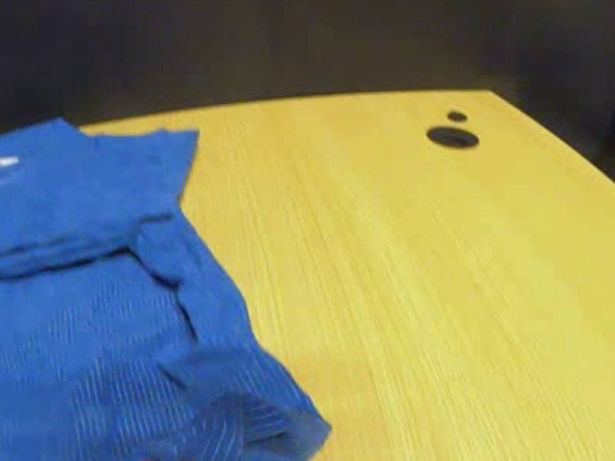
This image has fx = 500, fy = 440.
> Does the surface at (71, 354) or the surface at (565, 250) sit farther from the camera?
surface at (565, 250)
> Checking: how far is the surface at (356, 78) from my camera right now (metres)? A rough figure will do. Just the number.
0.59
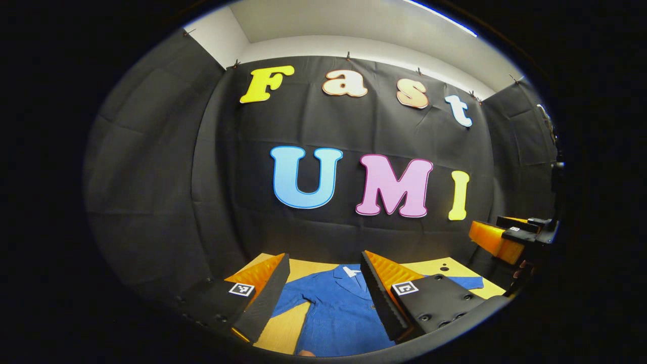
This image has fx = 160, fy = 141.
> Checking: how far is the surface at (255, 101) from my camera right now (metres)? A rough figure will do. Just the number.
0.68
